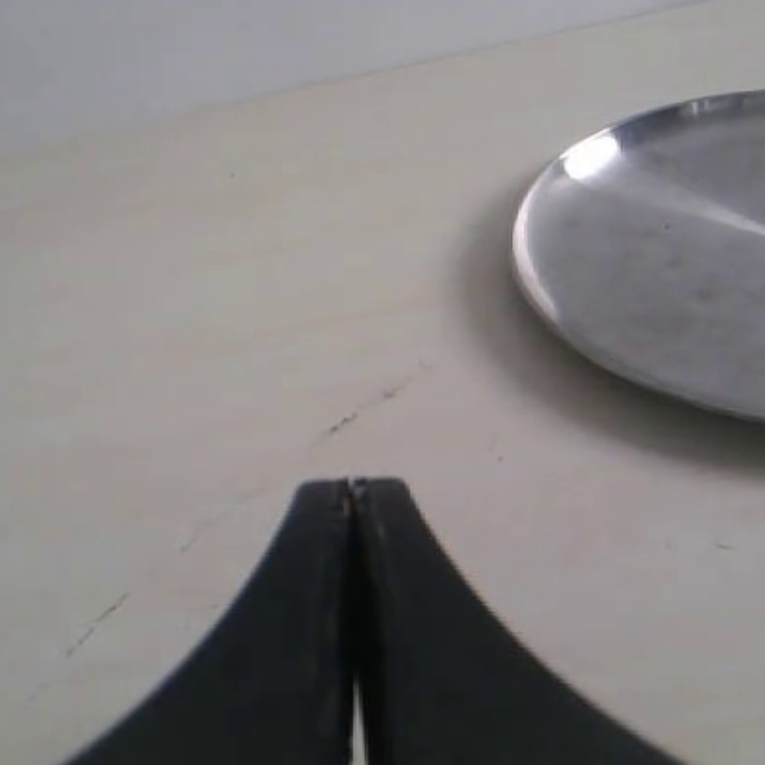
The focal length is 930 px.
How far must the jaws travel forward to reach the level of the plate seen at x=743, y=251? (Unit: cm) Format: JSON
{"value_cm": 30.9}
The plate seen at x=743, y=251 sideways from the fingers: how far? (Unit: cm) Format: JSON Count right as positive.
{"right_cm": 18.2}
